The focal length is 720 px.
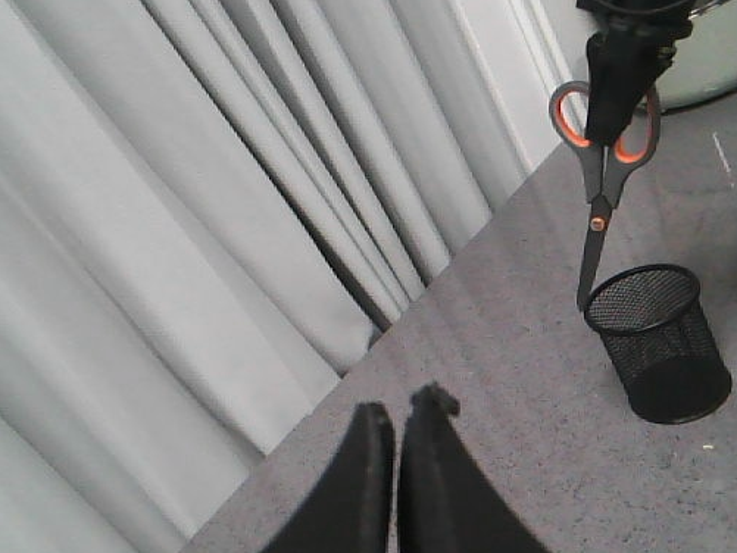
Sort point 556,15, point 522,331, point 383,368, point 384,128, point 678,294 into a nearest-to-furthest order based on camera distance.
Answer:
point 678,294
point 522,331
point 383,368
point 384,128
point 556,15

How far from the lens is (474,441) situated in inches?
25.96

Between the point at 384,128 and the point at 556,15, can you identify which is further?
the point at 556,15

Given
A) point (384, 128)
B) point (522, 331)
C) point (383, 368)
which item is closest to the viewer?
point (522, 331)

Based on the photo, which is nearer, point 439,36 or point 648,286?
point 648,286

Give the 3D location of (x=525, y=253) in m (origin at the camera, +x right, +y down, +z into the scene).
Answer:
(0.200, -0.029, 0.913)

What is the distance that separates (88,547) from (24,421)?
0.127m

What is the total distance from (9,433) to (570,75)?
946mm

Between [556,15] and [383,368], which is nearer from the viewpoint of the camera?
[383,368]

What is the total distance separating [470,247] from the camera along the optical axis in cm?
100.9

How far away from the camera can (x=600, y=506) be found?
52.9 centimetres

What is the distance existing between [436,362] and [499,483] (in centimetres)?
21.6

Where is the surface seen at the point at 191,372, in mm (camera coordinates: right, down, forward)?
(-183, 100, 770)

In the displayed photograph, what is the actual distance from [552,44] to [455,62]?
195 mm

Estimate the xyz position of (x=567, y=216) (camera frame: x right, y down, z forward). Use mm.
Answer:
(263, -79, 948)

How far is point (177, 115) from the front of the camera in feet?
2.549

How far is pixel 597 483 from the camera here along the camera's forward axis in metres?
0.548

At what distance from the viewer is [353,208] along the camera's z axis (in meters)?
0.943

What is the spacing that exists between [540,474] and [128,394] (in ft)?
1.268

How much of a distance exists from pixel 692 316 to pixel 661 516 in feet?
0.467

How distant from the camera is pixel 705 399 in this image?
21.65 inches

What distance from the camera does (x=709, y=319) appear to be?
0.640m

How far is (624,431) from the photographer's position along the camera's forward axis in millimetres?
578
